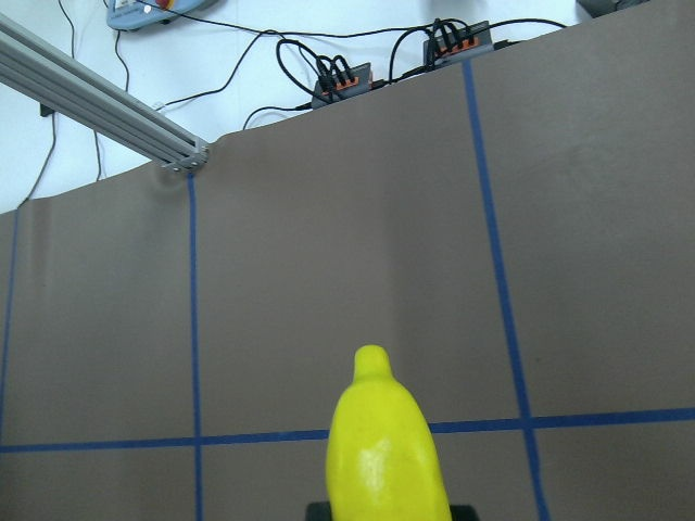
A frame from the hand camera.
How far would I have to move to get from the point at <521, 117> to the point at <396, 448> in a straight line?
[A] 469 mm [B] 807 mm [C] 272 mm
A
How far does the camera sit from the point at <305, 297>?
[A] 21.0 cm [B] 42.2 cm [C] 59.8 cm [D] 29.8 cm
C
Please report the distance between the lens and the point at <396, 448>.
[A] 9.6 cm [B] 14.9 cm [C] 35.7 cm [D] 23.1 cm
B
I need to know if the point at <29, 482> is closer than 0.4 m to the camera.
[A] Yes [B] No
B
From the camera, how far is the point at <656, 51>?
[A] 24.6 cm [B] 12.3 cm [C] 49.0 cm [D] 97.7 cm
C
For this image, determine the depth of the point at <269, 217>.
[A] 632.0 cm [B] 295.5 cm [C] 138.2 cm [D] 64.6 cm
D
